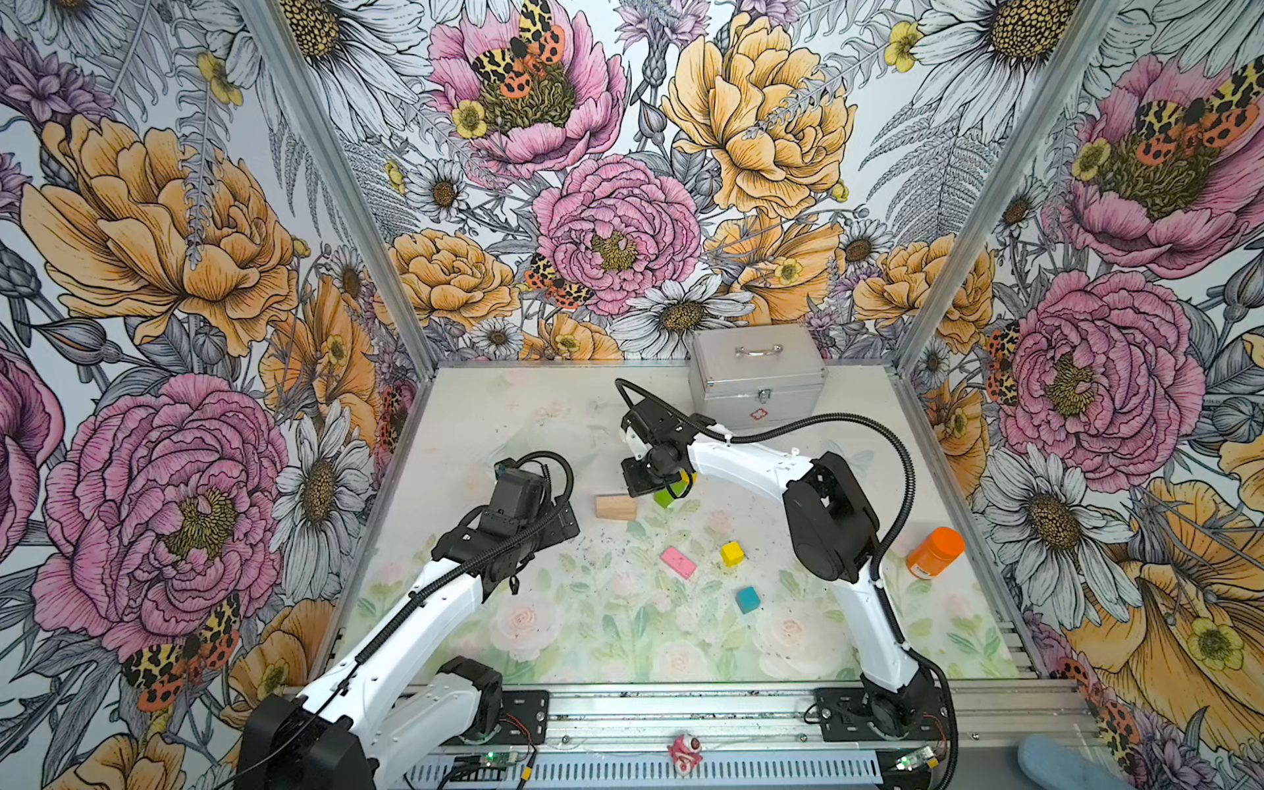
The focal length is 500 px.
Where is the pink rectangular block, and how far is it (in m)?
(684, 567), 0.906 m
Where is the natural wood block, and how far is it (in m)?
(605, 506), 0.949 m
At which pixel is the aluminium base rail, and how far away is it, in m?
(1072, 707), 0.779 m
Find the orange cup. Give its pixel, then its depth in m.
(935, 553), 0.831 m
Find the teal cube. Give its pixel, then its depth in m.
(748, 598), 0.868 m
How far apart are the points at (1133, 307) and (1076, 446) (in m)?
0.22
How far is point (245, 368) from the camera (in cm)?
70.7
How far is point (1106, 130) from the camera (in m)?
0.73
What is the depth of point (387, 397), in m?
1.10
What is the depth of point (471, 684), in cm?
64.6
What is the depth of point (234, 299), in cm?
68.4
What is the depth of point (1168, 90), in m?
0.64
